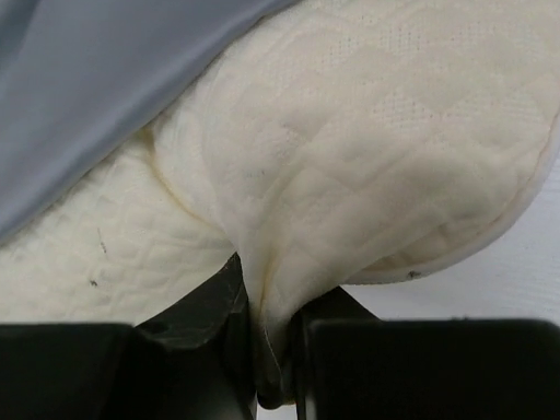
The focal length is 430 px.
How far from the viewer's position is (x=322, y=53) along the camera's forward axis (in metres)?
0.104

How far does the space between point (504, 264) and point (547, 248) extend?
20mm

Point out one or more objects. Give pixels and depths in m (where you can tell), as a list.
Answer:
- cream quilted pillow (377, 129): 0.092 m
- pillowcase (159, 42)

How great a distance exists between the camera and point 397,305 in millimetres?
231

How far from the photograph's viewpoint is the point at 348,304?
0.284ft

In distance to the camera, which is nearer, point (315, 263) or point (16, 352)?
point (16, 352)

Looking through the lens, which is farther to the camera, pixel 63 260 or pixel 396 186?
pixel 63 260

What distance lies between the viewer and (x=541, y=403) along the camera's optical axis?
29 millimetres

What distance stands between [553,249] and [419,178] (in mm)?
147

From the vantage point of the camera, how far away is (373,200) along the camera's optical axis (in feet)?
0.302

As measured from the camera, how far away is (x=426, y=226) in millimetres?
92

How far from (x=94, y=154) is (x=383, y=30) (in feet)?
0.440

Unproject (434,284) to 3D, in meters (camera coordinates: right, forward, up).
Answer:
(0.081, 0.222, -0.039)

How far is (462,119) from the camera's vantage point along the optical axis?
0.089 m

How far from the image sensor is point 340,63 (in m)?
0.100

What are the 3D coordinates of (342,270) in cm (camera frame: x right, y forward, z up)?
(1.4, 9.3, -1.3)

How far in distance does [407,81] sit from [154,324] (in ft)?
0.236

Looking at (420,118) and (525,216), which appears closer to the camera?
(420,118)
